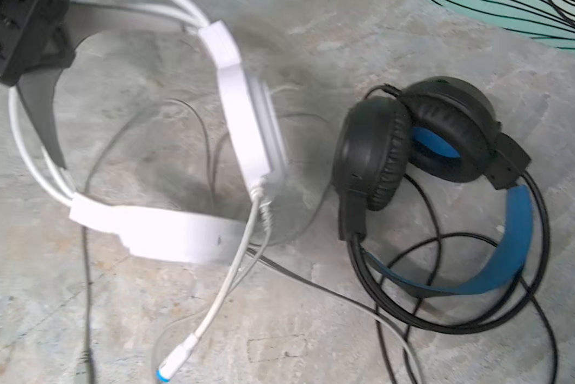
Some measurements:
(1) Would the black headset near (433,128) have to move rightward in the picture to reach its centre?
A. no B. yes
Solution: A
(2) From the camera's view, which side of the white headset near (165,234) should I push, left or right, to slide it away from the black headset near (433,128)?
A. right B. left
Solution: A
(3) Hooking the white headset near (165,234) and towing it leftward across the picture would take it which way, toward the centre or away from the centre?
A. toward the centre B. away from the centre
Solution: B
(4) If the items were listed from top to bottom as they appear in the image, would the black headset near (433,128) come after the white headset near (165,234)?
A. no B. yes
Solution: A
